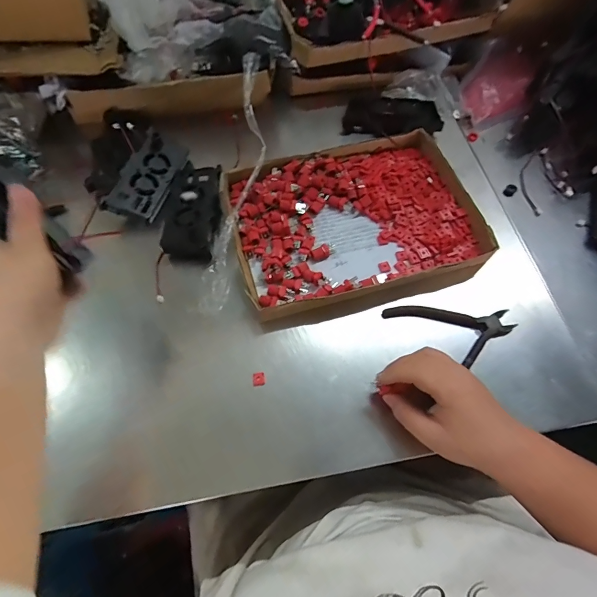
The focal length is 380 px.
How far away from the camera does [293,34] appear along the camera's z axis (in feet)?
1.907

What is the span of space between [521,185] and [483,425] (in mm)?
401

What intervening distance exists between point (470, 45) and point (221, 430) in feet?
2.607

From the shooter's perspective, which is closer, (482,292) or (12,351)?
(12,351)

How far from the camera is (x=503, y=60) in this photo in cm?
72.5

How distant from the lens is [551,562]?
10.90 inches

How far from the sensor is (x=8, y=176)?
0.318m

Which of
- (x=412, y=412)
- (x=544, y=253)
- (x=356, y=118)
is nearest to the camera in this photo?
(x=412, y=412)

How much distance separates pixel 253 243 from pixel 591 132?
53.1 centimetres

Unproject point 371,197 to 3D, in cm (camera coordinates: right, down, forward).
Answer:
(10.1, -13.9, 52.2)

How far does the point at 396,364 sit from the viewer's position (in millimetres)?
377

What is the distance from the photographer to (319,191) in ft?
1.755

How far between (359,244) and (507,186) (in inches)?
10.16

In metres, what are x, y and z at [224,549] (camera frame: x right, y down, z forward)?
(-0.096, 0.324, 0.485)

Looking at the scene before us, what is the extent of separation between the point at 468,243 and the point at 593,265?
0.580 feet

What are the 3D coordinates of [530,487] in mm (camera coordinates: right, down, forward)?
(211, 172, 342)

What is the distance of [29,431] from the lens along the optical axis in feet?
0.996

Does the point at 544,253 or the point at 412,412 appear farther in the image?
the point at 544,253

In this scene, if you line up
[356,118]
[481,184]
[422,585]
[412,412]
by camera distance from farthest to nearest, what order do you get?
[356,118] > [481,184] > [412,412] > [422,585]

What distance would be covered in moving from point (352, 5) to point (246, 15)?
167 millimetres

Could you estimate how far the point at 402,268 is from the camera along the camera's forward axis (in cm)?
48.6

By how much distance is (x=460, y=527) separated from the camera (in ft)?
1.115

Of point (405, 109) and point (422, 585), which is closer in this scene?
point (422, 585)
